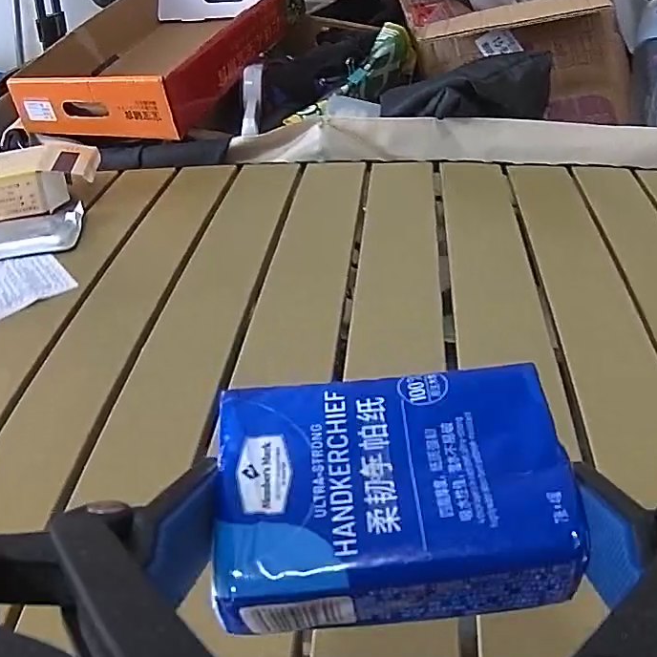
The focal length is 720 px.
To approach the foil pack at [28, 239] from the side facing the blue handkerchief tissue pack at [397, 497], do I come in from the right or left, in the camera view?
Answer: right
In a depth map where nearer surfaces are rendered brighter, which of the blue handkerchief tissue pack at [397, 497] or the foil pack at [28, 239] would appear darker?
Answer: the foil pack
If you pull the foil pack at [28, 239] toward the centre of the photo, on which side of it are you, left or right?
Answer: right
